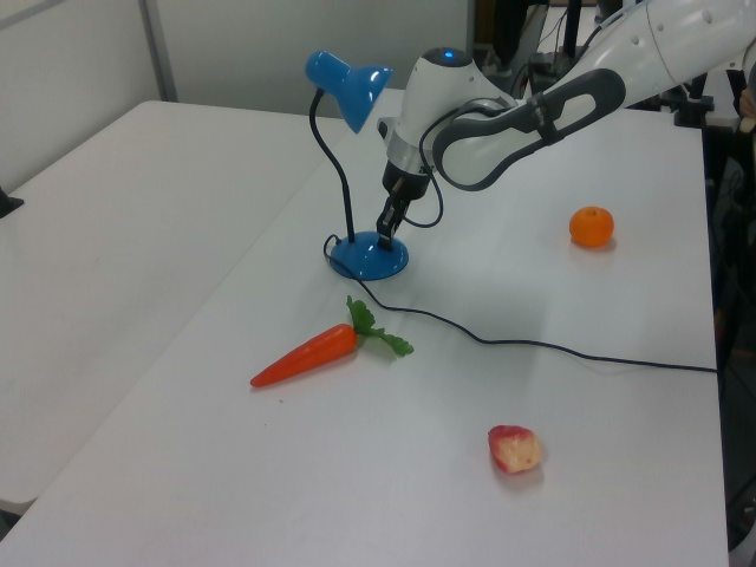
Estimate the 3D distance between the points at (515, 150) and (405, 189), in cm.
23.1
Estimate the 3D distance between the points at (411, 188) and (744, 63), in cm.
47.8
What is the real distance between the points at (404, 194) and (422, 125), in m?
0.126
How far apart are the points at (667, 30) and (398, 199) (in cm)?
45.2
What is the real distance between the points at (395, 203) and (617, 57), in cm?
40.4
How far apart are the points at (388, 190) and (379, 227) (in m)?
0.061
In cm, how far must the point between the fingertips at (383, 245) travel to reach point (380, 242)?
2.1
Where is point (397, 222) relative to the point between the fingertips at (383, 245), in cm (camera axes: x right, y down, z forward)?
2.3, -3.4, -6.1
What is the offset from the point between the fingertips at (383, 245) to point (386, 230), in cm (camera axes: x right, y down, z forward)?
0.5, -1.8, -9.0
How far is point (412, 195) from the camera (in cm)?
112.9
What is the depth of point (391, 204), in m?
1.147
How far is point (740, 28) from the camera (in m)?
0.822
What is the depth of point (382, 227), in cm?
115.2
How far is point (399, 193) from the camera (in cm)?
112.6
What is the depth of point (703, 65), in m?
0.860
